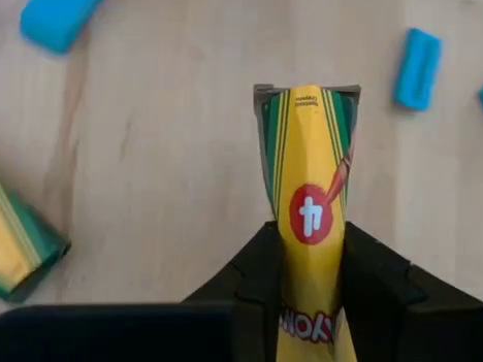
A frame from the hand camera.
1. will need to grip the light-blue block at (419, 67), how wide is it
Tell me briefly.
0.023 metres, roughly.
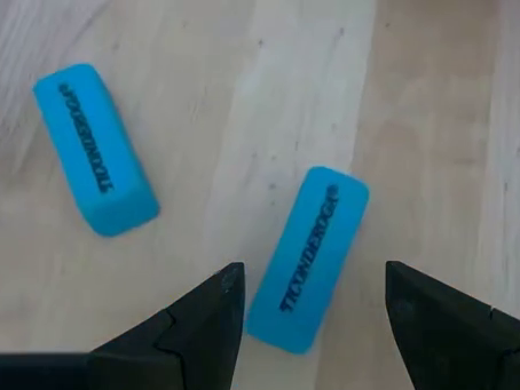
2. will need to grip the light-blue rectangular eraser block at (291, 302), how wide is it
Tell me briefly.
0.020 metres, roughly.
